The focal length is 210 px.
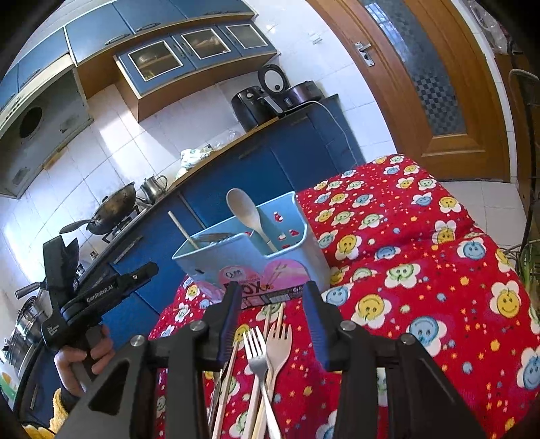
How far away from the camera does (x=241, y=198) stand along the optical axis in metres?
0.26

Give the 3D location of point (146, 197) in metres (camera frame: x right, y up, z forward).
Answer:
(-0.698, 0.213, 1.007)

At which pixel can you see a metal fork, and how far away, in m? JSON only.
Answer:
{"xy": [257, 351], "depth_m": 0.201}

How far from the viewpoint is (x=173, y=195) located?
70.9 centimetres

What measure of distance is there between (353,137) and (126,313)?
1711 mm

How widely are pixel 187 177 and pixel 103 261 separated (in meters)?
0.45

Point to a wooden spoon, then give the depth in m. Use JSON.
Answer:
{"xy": [246, 216], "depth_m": 0.259}

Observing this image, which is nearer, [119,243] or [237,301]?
[237,301]

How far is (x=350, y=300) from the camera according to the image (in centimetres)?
19.4

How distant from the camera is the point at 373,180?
36.8 centimetres

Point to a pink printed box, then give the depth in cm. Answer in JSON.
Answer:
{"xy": [257, 285], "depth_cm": 25.0}

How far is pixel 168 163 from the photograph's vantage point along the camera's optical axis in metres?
1.12

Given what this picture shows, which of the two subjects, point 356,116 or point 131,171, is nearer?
point 131,171

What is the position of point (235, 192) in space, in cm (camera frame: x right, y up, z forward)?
(-4.4, 5.2, 25.2)

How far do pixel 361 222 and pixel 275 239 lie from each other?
13.1 centimetres

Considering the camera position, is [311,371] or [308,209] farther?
[308,209]

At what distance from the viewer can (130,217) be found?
2.720ft

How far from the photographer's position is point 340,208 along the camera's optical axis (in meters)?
0.35

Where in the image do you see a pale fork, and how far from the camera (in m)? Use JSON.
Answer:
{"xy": [278, 348], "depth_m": 0.190}

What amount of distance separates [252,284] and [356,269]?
0.13 m

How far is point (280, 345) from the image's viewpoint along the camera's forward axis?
0.19 metres

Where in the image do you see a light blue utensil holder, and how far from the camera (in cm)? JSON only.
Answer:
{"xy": [250, 250], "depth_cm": 22.0}
